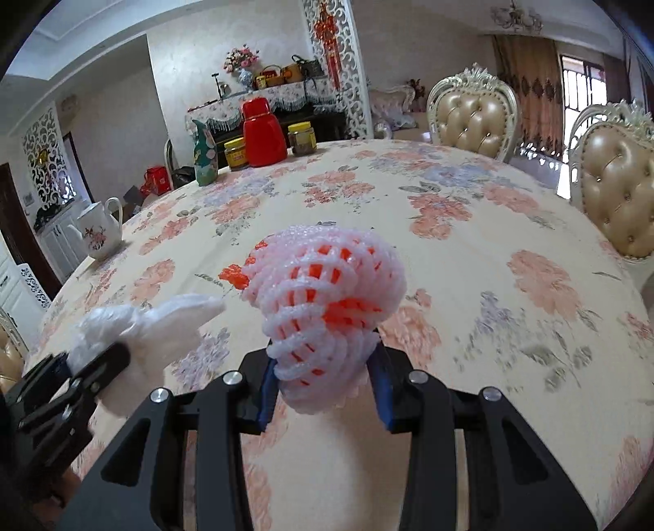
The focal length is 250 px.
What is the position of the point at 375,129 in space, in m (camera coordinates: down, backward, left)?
(-1.413, -2.248, -0.492)

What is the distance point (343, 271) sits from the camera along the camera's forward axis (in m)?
0.083

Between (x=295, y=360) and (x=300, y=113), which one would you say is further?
(x=300, y=113)

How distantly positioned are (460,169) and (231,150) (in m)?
0.733

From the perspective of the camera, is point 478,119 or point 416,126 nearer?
point 478,119

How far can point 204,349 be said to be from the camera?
0.222 metres

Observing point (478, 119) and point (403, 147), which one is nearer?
point (403, 147)

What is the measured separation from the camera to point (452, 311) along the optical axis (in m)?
0.209

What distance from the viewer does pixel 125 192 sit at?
107.52 inches

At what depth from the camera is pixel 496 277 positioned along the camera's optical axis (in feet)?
0.746

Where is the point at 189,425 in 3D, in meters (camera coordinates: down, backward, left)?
(0.050, -0.060, 0.044)

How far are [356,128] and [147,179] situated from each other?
7.998 ft

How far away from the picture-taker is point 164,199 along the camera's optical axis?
0.778 meters

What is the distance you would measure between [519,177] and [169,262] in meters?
0.768

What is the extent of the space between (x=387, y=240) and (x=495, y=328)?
0.176 metres

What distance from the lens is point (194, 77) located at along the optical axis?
1819 millimetres

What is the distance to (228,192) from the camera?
616 millimetres

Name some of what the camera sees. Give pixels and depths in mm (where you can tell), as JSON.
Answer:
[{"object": "bag", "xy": [164, 323], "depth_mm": 139}, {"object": "pink foam fruit net", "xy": [327, 286]}]
